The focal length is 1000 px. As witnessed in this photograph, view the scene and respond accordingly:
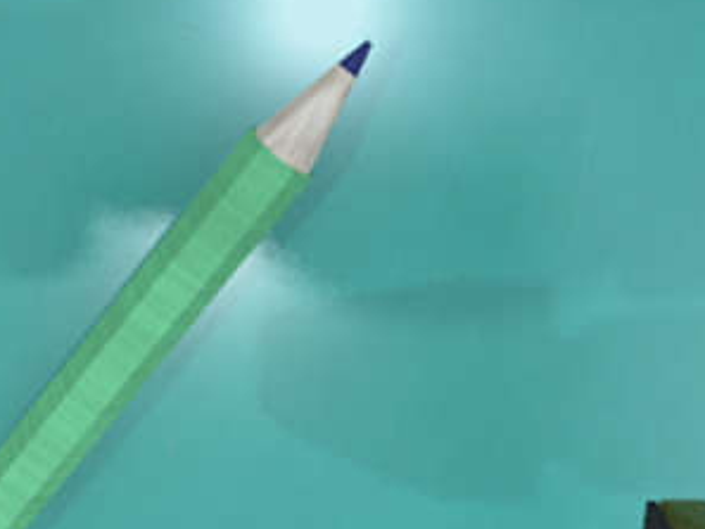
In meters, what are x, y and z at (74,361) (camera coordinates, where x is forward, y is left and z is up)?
(0.147, 0.041, -0.014)

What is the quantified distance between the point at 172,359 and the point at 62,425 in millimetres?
19

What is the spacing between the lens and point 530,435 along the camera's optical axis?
157 mm

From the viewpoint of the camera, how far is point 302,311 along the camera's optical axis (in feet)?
0.497

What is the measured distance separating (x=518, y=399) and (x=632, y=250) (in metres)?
0.029

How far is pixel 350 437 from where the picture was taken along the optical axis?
0.158 m

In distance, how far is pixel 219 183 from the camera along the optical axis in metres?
0.138

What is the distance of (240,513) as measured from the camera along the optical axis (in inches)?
6.40

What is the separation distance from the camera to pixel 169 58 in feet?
0.460

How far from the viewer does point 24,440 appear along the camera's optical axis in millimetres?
149

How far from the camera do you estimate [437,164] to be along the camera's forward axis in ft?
0.474

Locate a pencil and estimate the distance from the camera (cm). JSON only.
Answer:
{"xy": [96, 385], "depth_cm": 14.5}

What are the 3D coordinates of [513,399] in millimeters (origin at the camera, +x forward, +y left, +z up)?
(156, -25, -21)
